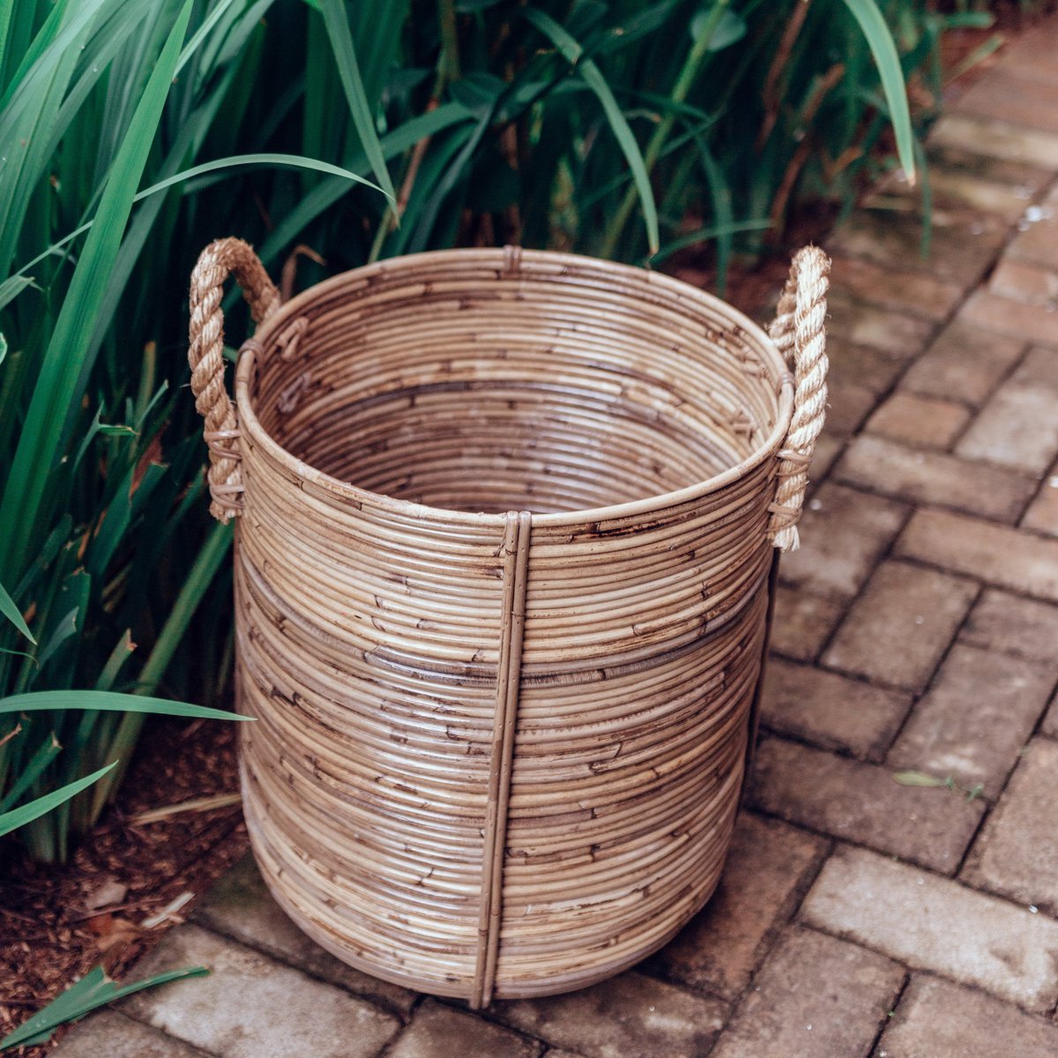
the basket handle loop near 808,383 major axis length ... 0.22 m
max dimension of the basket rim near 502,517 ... 0.39 m
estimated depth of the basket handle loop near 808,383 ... 1.48 m
